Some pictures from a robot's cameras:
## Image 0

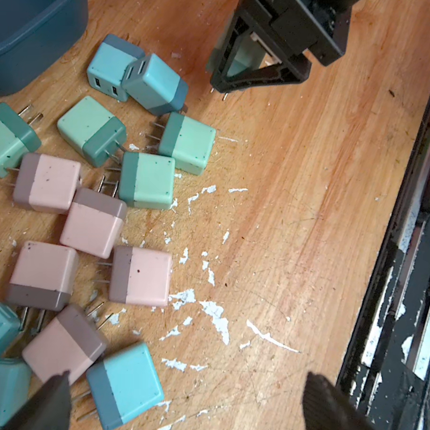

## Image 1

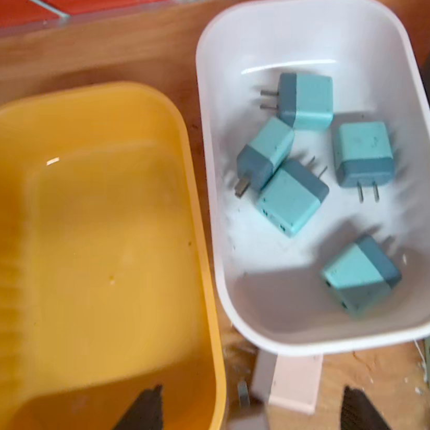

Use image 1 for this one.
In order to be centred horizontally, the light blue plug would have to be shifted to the left.
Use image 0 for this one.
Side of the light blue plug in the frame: left.
